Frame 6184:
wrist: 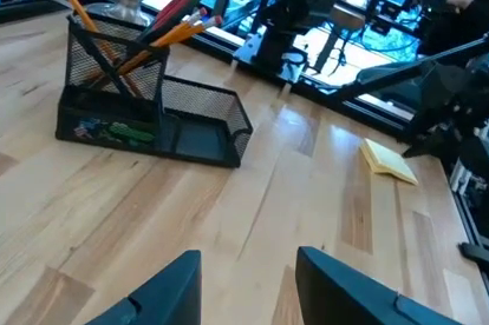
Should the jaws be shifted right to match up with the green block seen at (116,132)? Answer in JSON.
{"value": false}
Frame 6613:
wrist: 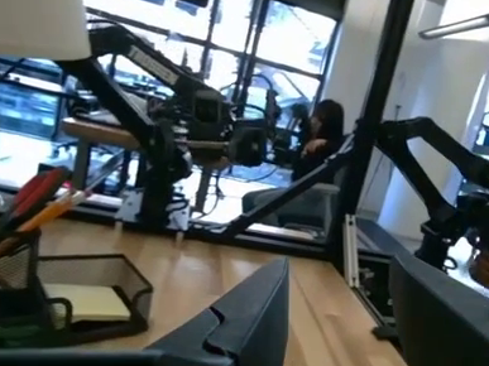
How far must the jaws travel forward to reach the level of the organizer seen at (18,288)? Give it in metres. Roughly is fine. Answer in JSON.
{"value_m": 0.25}
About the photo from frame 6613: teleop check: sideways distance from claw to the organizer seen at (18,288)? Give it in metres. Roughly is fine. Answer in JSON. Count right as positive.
{"right_m": -0.29}
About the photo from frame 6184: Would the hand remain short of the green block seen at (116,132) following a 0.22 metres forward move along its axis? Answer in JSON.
{"value": true}
